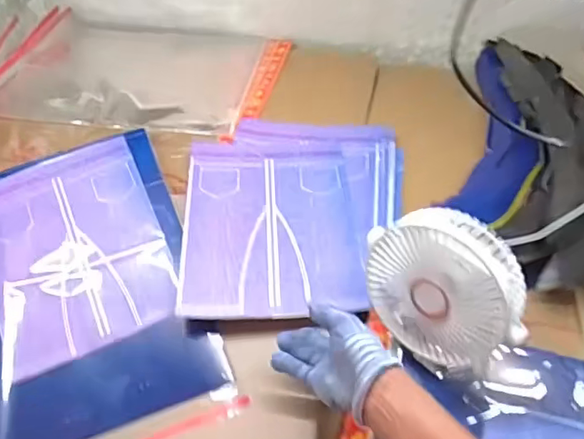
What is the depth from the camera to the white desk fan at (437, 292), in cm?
54.0
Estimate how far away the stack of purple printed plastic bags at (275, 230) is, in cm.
71.5
